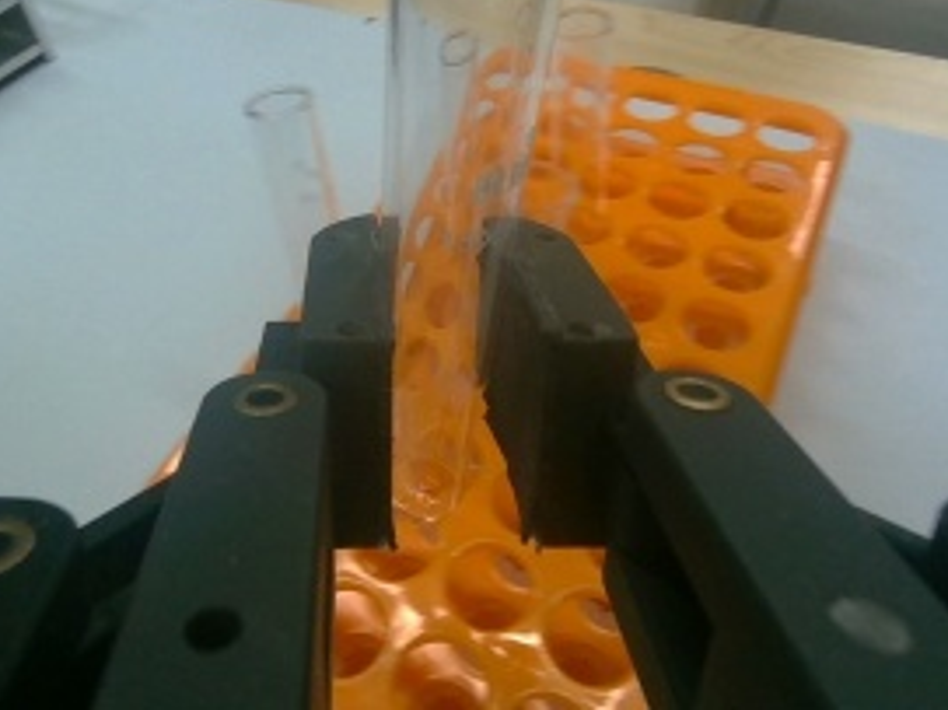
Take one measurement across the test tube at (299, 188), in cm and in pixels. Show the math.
Physical size ≈ 1.5 cm
Opposite edges: (270, 196), (331, 181)
Size in the image = √((331 − 270)² + (196 − 181)²) = 63 px
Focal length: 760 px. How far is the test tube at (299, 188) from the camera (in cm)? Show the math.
Distance = focal length × physical size ÷ size in the image = 760 × 1.5 ÷ 63 = 18.1 cm
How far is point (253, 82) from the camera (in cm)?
39.6
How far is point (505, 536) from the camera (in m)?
0.166
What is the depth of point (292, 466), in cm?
6.4
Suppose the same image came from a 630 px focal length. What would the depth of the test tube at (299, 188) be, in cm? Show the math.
Distance = focal length × physical size ÷ size in the image = 630 × 1.5 ÷ 63 = 15.0 cm
